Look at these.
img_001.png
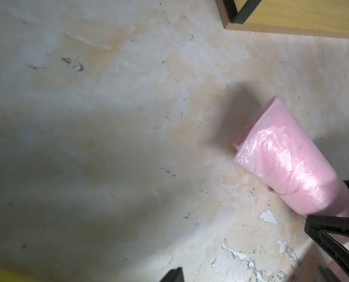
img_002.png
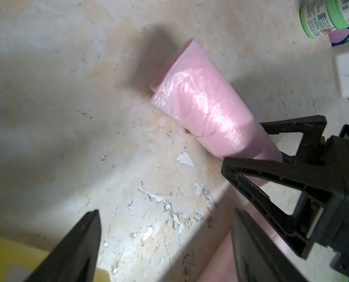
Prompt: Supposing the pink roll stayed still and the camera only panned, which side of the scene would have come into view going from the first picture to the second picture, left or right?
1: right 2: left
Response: 1: right

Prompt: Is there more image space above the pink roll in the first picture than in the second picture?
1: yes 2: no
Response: 1: yes

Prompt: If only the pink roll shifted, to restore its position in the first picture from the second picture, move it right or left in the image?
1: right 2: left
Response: 1: right

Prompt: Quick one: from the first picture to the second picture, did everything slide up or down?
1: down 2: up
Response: 2: up

